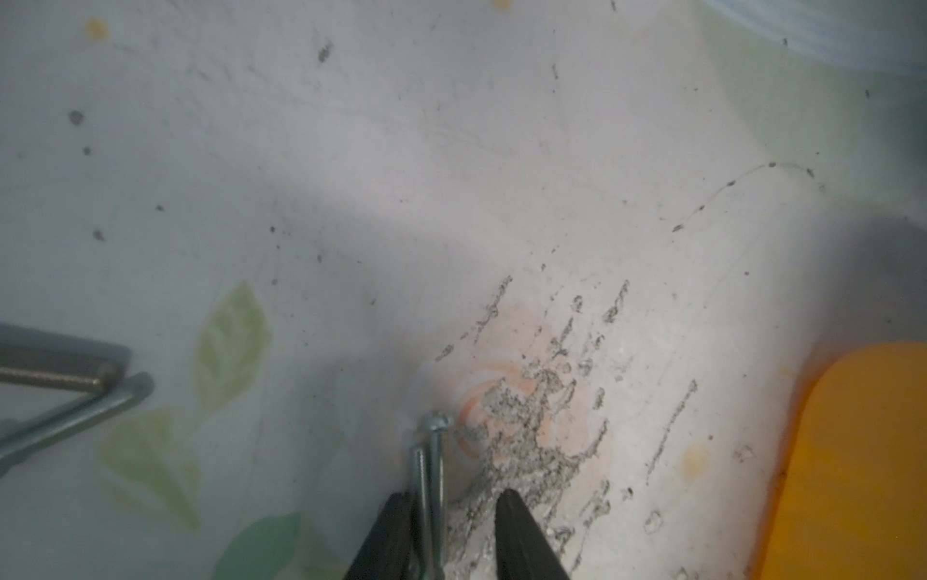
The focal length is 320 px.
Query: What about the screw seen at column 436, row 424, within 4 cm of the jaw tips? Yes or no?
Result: Yes
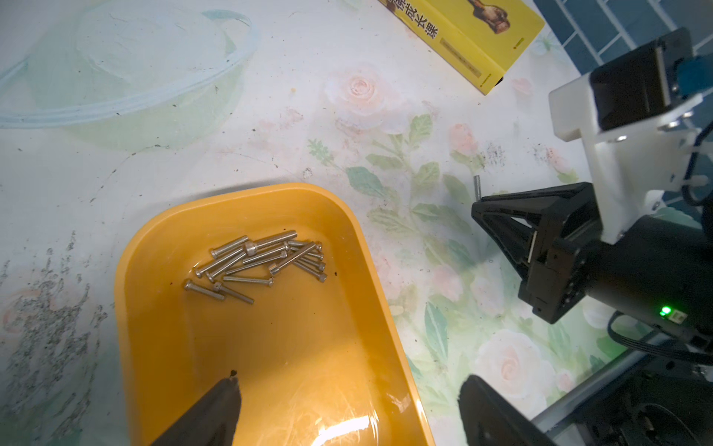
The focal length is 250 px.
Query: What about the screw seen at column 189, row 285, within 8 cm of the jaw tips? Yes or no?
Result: No
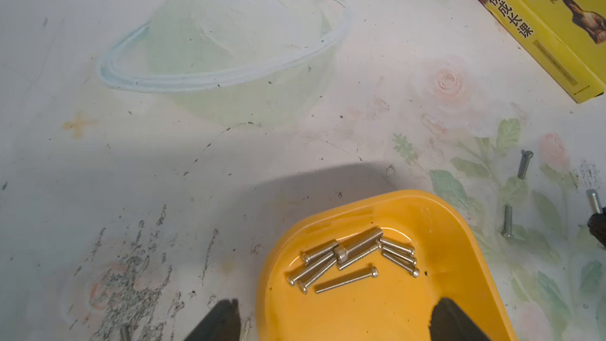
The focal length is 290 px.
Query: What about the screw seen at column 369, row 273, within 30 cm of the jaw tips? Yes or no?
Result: Yes
